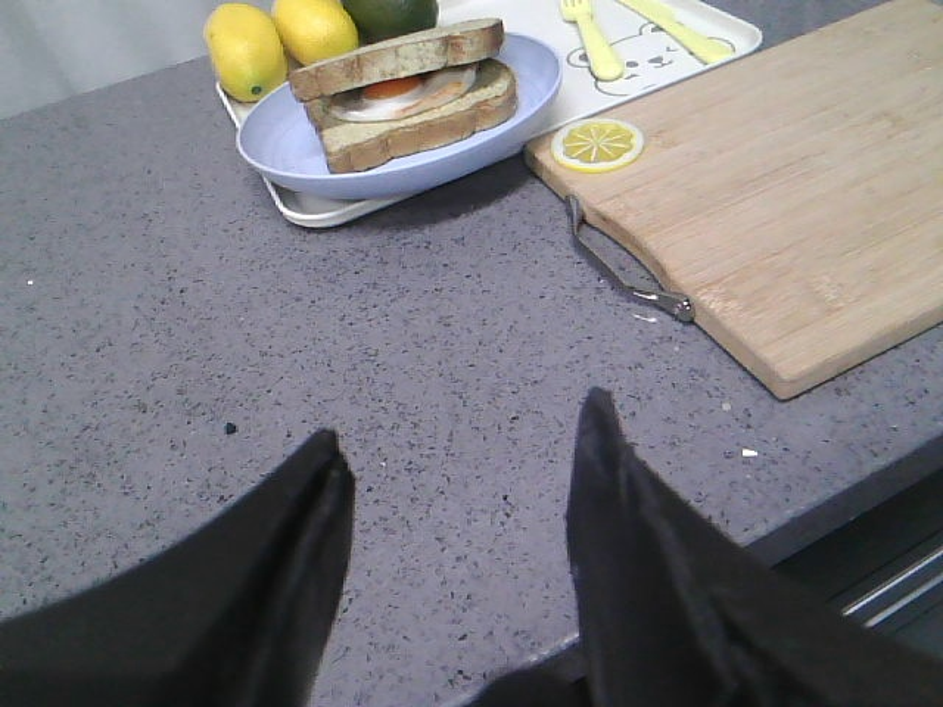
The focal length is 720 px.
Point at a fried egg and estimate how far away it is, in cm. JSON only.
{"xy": [394, 99], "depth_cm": 47.6}
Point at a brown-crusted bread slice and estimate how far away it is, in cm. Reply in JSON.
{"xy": [463, 43], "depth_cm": 45.7}
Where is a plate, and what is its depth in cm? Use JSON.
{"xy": [276, 140], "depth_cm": 51.9}
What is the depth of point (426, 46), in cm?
45.3
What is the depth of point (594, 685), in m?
0.10
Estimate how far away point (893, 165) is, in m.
0.40
